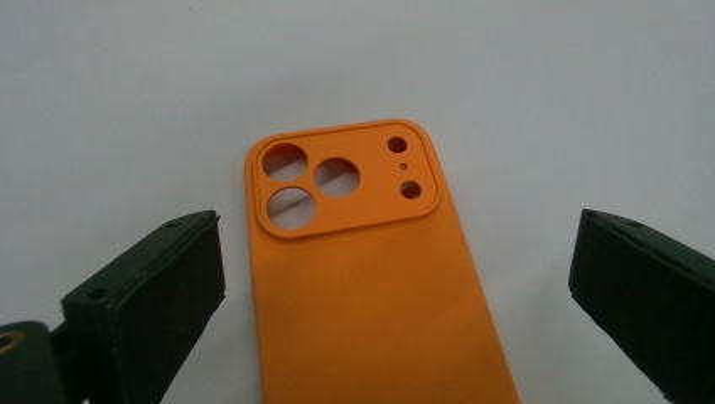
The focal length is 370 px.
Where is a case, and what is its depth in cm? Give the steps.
Position in the image: (371, 295)
Edge pixels: (252, 279), (473, 259)
Size in the image = sqrt((473 - 252)^2 + (279 - 259)^2) = 222 px
True size: about 7.6 cm
Depth = focal length * true size / size in the image = 370 * 7.6 / 222 = 12.7 cm
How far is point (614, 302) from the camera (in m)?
0.07
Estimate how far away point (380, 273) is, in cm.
12.4
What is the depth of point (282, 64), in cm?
17.7
